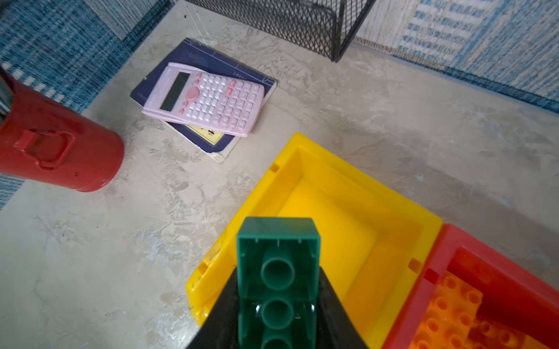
Please identify which of the green studded brick at [277, 238] and the surface at [399, 296] is nearest the camera.
Options: the surface at [399, 296] | the green studded brick at [277, 238]
the green studded brick at [277, 238]
